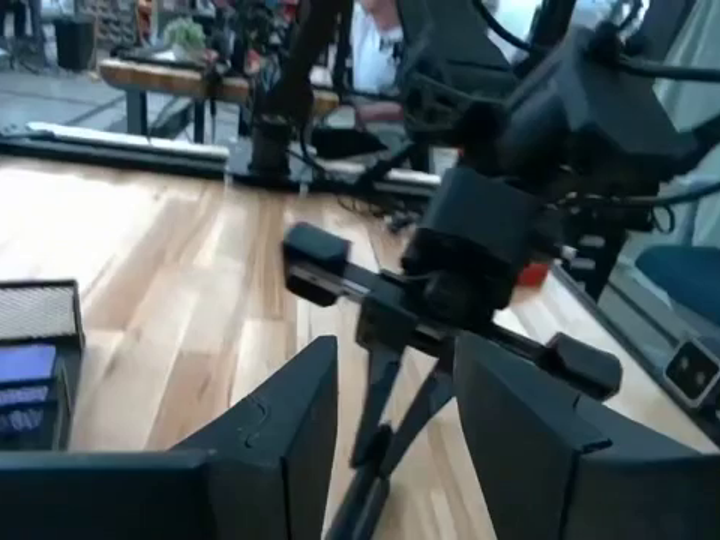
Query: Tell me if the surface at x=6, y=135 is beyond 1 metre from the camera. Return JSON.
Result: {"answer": false}
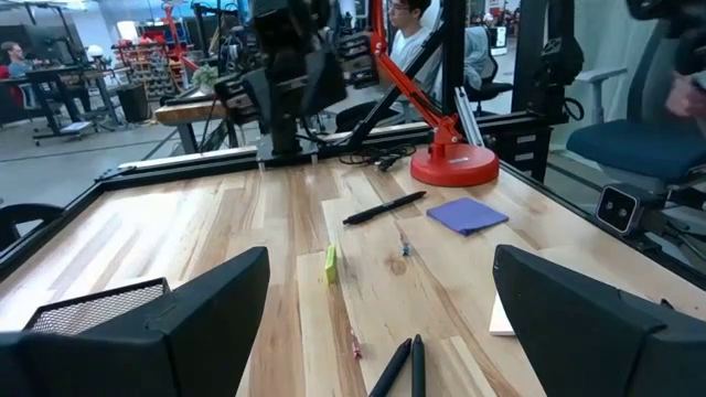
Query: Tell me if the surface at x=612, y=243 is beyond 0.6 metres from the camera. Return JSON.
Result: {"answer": false}
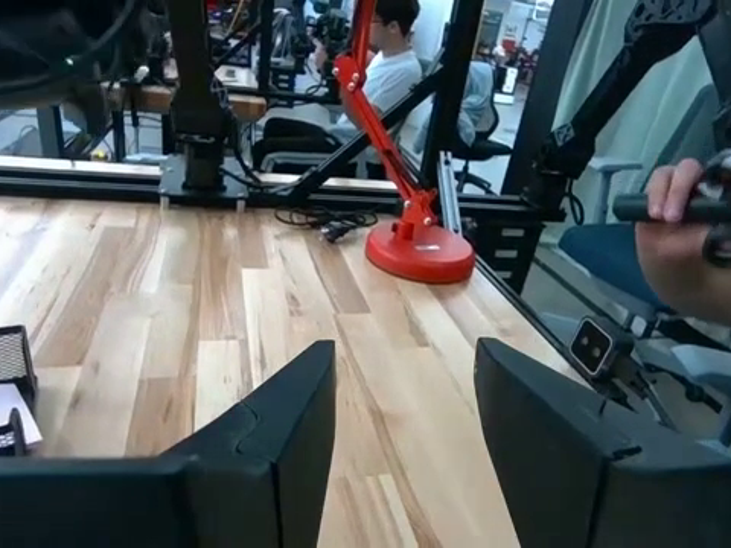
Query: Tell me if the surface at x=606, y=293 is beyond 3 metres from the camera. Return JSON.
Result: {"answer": false}
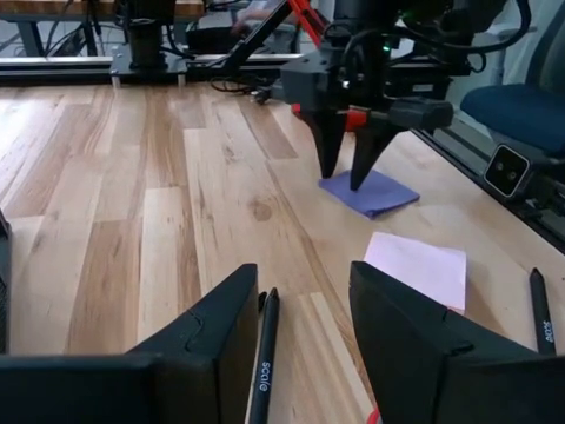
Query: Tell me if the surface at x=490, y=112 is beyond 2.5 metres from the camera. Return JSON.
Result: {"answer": false}
